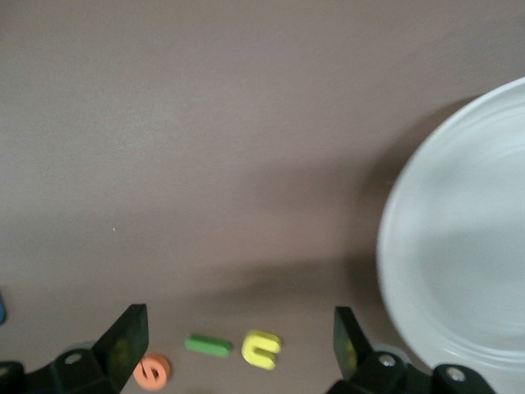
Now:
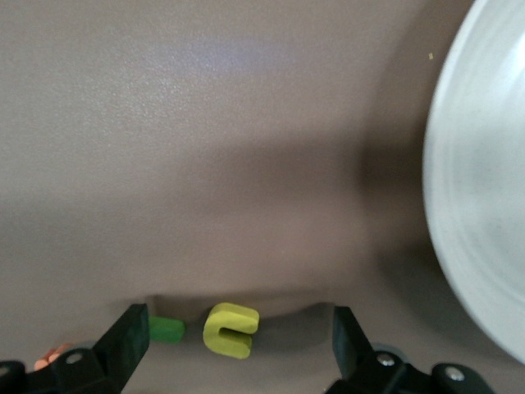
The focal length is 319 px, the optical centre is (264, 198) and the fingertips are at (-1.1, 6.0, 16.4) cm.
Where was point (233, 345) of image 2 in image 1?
[263, 360]
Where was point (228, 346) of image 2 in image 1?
[260, 361]
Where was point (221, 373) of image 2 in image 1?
[254, 379]
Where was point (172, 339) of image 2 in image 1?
[222, 354]
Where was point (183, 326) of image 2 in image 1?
[229, 345]
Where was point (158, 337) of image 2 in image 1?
[211, 352]
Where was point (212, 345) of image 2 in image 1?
[249, 359]
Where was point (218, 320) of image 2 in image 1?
[251, 341]
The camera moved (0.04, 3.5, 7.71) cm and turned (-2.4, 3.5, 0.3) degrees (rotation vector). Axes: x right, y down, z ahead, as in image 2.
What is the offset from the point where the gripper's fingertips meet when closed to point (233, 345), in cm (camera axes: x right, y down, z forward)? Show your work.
Same point in image 1: (263, 360)
Lens distortion: small
Corrected for the turn = (263, 360) rotated by (2.4, -3.5, -0.3) degrees = (244, 344)
Disparity in x = 244 − 233 = 11 px
Pixels from centre = 244 − 264 = -20 px
Depth = (focal length × move right − pixels from centre × move ahead) / disparity = (319 × 0.04 − (-20) × 7.71) / 11 = (12.76 − (-154.2)) / 11 = 166.96 / 11 = 15.2 cm
Right of the camera = (x − centre x) × depth / focal length = (233 − 264) × 15.2 / 319 = -1.5 cm
Down from the camera = (y − centre y) × depth / focal length = (345 − 198) × 15.2 / 319 = 7.0 cm
From the fingertips = (right, down, depth) − fingertips = (-1.5, 7.0, 15.2) − (-1.1, 6.0, 16.4) = (-0.4, 1.0, -1.2) cm
Between the fingers? yes
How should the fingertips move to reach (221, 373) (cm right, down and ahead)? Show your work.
Same point in image 1: (254, 379)
Lens distortion: small
Corrected for the turn = (254, 379) rotated by (2.4, -3.5, -0.3) degrees = (236, 362)
Disparity in x = 236 − 221 = 15 px
Pixels from centre = 236 − 264 = -28 px
Depth = (focal length × move right − pixels from centre × move ahead) / disparity = (319 × 0.04 − (-28) × 7.71) / 15 = (12.76 − (-215.88)) / 15 = 228.64 / 15 = 15.2 cm
Right of the camera = (x − centre x) × depth / focal length = (221 − 264) × 15.2 / 319 = -2.0 cm
Down from the camera = (y − centre y) × depth / focal length = (373 − 198) × 15.2 / 319 = 8.3 cm
From the fingertips = (right, down, depth) − fingertips = (-2.0, 8.3, 15.2) − (-1.1, 6.0, 16.4) = (-0.9, 2.3, -1.2) cm
Between the fingers? no
